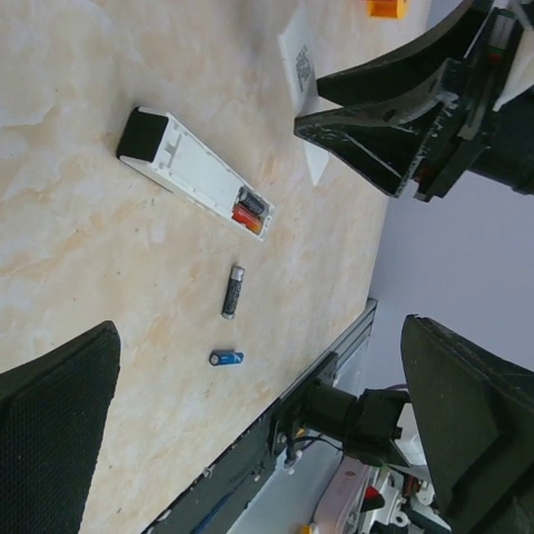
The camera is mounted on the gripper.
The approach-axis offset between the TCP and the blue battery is 11.7 centimetres.
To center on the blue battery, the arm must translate left.
